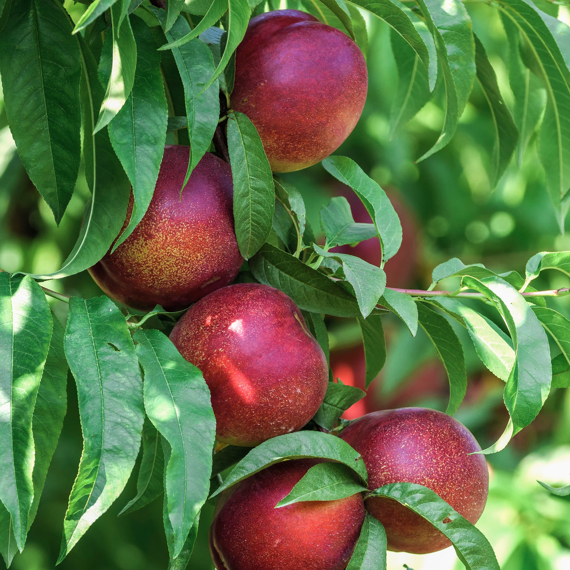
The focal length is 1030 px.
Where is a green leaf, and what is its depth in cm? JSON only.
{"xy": [100, 410], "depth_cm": 38.9}
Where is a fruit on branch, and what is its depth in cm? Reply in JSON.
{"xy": [176, 239], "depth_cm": 45.9}
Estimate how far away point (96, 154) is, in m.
0.471
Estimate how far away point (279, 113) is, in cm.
47.4
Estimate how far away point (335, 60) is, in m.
0.477
